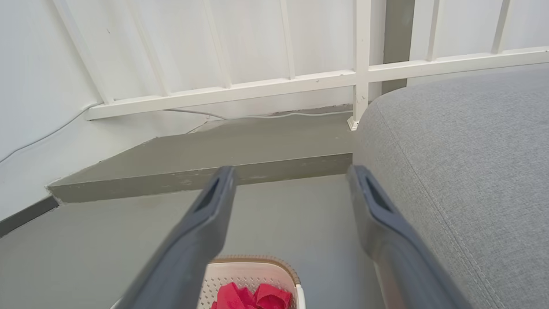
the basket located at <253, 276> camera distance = 47.7 centimeters.
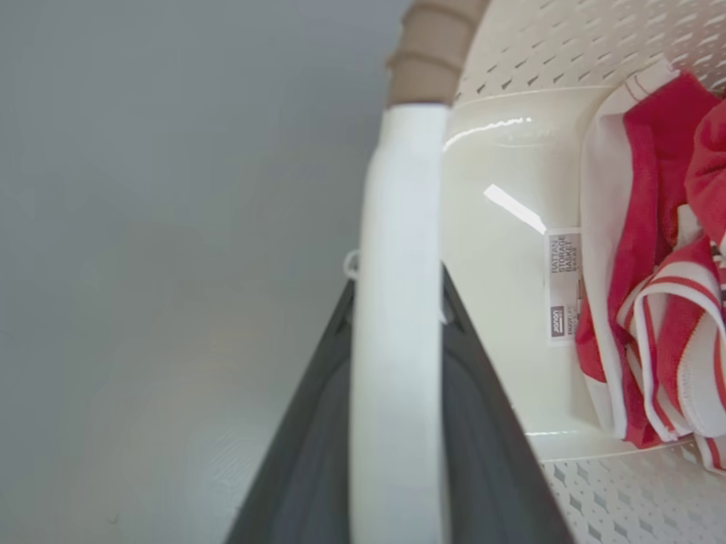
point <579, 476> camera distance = 19.7 centimeters.
